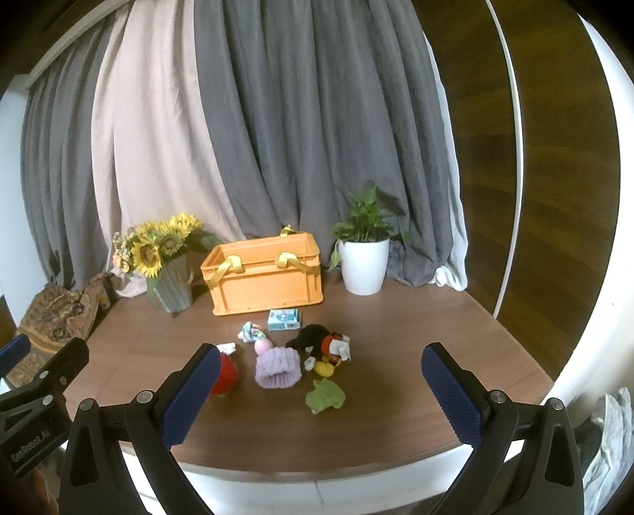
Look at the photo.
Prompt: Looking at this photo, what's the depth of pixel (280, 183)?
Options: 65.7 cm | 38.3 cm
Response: 65.7 cm

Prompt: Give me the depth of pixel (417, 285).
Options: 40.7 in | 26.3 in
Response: 26.3 in

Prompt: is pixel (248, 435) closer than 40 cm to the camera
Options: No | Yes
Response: Yes

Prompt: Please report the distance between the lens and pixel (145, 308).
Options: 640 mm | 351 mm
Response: 640 mm

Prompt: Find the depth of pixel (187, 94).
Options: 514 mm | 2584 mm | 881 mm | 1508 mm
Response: 514 mm

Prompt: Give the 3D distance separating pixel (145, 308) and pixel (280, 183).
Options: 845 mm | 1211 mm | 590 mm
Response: 590 mm

